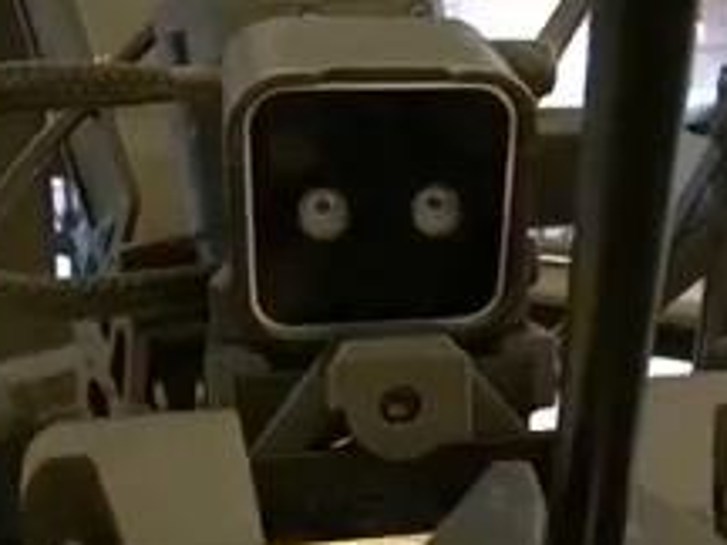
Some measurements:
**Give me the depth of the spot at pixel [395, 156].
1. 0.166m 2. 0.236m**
1.

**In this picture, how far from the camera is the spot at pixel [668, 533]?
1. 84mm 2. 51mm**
1.

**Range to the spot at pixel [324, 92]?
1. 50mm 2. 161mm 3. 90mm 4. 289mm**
2.

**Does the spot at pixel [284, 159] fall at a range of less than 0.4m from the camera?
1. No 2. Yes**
2.

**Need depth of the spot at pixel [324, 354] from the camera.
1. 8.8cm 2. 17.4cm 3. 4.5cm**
2.

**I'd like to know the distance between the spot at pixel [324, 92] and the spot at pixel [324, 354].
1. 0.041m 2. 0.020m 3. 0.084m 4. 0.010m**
1.

